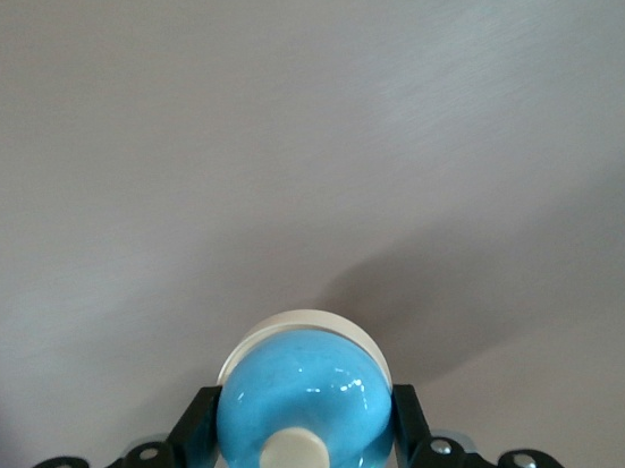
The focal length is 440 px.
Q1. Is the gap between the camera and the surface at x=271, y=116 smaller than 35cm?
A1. Yes.

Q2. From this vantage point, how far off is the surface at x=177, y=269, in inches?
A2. 8.2in.

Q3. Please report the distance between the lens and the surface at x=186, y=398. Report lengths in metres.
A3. 0.217m.

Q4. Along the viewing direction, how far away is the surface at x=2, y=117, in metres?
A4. 0.211m.

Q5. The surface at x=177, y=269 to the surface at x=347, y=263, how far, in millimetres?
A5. 80mm.

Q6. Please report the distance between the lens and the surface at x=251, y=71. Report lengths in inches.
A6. 7.7in.

